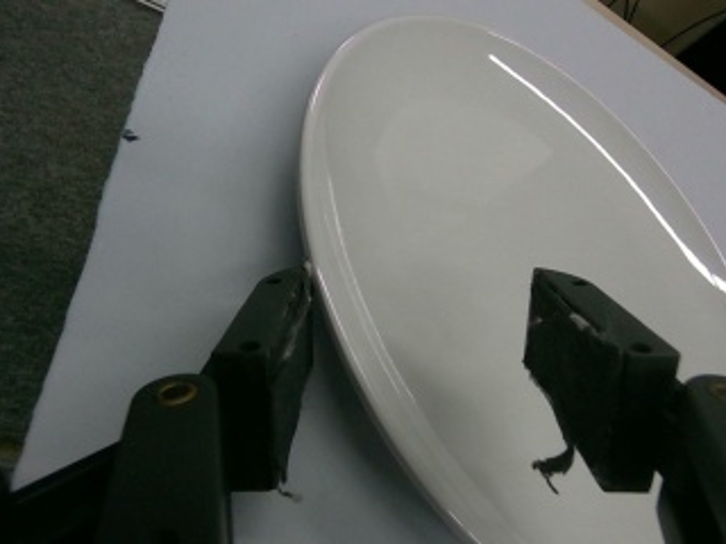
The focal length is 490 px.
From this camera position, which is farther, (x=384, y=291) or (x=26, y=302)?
(x=26, y=302)

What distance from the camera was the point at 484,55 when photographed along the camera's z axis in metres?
0.19

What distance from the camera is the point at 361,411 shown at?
0.321ft

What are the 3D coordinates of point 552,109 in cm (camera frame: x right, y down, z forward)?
(8.4, -7.2, 21.4)

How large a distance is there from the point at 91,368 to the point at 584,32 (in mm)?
360

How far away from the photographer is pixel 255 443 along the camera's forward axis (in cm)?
6.3

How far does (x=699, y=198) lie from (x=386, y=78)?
0.25 meters

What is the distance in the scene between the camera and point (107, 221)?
0.323ft

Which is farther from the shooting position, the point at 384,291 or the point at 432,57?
the point at 432,57

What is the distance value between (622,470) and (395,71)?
13.7 centimetres

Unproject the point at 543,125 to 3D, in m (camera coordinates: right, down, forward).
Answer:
(0.079, -0.064, 0.211)

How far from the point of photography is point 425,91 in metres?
0.17

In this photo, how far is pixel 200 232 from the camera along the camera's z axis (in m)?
0.11

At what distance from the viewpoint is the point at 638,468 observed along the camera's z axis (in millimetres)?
72

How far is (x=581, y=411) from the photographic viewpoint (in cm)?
7.9

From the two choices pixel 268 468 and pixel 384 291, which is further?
pixel 384 291

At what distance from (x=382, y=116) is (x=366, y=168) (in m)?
0.02

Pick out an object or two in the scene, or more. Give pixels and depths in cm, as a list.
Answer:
- plate (491,184): 17.5 cm
